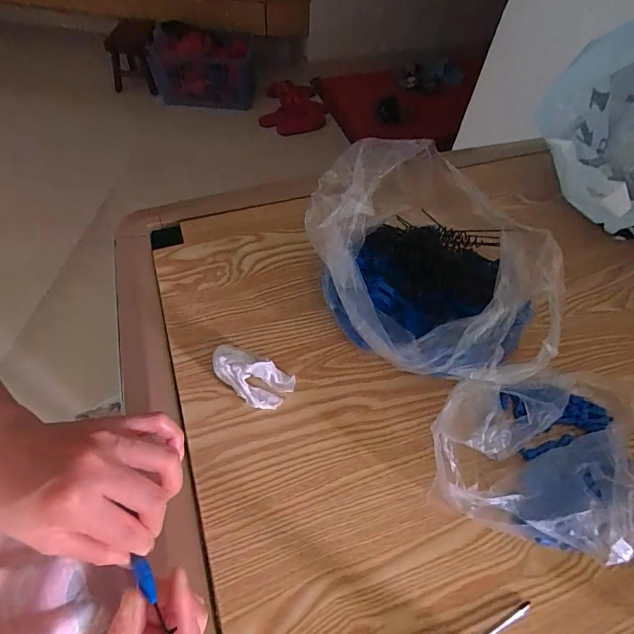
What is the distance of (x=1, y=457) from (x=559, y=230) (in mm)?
688

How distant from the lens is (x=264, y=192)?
2.047ft

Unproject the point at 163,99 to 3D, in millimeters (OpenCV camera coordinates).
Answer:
(-781, -1108, 2083)

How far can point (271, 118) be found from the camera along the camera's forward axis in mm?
2317

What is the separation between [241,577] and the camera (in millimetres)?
352

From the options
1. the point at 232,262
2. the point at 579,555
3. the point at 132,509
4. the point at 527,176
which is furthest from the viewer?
the point at 527,176

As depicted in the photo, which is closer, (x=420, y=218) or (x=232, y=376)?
(x=232, y=376)

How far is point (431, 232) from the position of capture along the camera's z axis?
544 mm

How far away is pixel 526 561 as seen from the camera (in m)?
0.371

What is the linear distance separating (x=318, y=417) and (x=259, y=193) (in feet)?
1.190

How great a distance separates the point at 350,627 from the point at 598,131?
29.03 inches

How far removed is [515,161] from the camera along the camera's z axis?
2.304 feet

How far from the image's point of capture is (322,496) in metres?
0.389

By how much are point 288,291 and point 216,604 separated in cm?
33.1

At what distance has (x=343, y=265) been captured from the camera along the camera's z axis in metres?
0.421

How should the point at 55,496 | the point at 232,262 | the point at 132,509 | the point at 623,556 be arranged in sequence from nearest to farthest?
the point at 55,496
the point at 132,509
the point at 623,556
the point at 232,262

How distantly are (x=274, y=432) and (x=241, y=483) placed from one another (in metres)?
0.058

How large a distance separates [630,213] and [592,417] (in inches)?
12.14

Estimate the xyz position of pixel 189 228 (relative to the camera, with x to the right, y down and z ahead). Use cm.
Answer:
(-17.9, -12.4, 57.3)

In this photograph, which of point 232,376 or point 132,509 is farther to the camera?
point 232,376

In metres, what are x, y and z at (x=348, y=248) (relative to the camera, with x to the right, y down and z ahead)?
(0.031, -0.068, 0.404)

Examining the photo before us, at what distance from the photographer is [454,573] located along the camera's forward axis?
36.3 centimetres

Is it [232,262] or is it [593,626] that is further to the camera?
[232,262]
